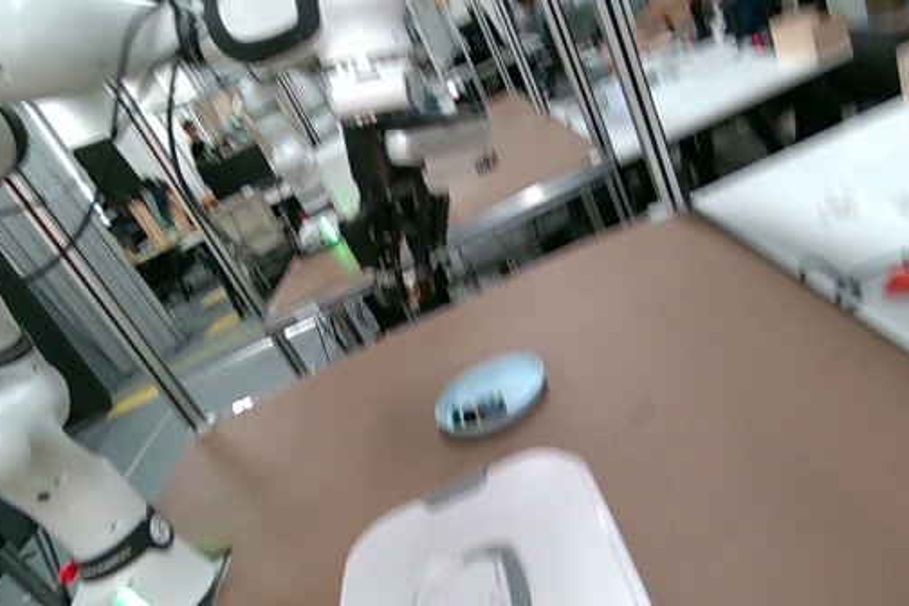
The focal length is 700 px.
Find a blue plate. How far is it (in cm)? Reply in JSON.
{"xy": [496, 390], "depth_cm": 107.2}
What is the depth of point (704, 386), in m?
0.886
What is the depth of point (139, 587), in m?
0.922
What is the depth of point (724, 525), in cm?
68.3
